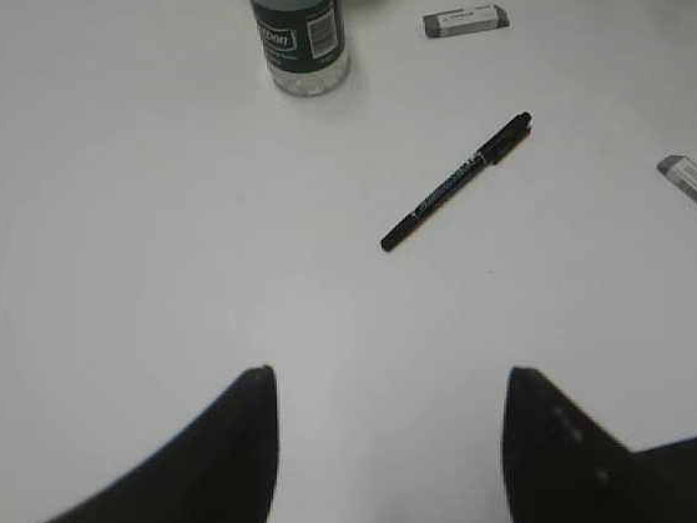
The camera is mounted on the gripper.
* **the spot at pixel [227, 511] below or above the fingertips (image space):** below
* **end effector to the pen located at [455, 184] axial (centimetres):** 27.9
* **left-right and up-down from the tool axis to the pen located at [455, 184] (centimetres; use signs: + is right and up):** 4.7, -2.7
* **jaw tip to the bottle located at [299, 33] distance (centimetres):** 31.9
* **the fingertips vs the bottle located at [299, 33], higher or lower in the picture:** lower
